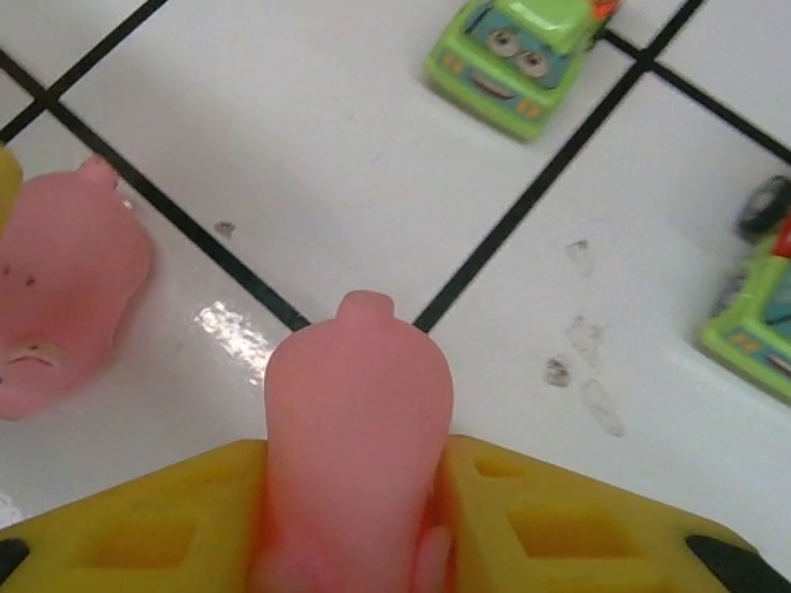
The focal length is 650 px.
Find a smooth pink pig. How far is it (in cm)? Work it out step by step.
Location: (354, 443)
Edge pixels: (268, 455), (441, 458)
Size in pixels = √((441 - 268)² + (458 - 455)²) = 173 px
True size ≈ 2.2 cm
Distance = focal length × true size / size in pixels = 650 × 2.2 / 173 = 8.3 cm
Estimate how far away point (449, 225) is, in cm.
14.1
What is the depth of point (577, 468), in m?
0.125
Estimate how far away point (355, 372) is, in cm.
8.1
